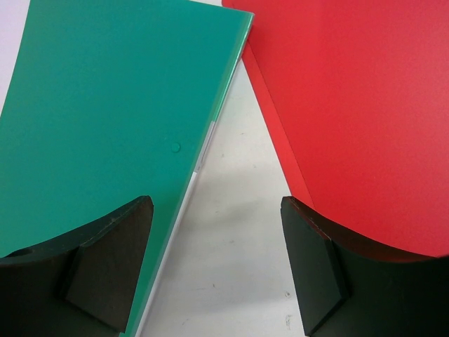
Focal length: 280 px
Query: Held up as a printed transparency and seen from its reverse side, which side of the green plastic folder near <119, 86> would the red plastic folder near <349, 75> be on, right or left?
Result: left
Query: In this frame rotated by 180 degrees, is the red plastic folder near <349, 75> to the right or left of the green plastic folder near <119, 86>?
Result: left
